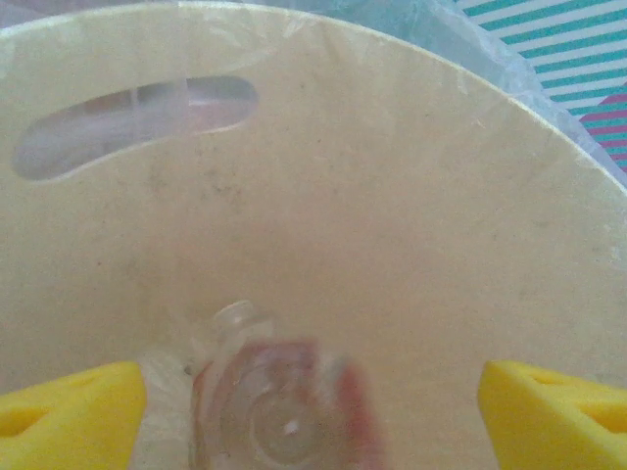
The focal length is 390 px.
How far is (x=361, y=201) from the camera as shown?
197 mm

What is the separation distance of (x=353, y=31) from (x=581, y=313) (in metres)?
0.141

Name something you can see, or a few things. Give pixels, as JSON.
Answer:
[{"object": "reddish label", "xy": [357, 409]}]

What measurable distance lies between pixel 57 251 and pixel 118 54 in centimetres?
8.3

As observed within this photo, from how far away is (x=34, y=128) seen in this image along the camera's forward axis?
109 millimetres

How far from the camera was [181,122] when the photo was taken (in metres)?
0.150

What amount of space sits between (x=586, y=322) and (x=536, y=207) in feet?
0.163

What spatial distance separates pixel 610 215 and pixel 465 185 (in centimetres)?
5.4

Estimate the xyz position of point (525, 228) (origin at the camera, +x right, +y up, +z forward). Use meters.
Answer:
(0.094, 0.003, 0.165)

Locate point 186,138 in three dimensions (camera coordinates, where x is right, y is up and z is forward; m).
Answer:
(-0.050, 0.040, 0.158)

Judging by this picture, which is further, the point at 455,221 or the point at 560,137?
the point at 455,221

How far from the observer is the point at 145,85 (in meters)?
0.125

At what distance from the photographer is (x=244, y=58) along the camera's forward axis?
5.30 inches

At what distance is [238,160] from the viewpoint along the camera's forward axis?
7.13 inches

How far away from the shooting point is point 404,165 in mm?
177

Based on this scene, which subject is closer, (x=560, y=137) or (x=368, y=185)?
(x=560, y=137)

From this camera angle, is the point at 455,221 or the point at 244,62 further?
the point at 455,221

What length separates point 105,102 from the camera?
4.72 inches
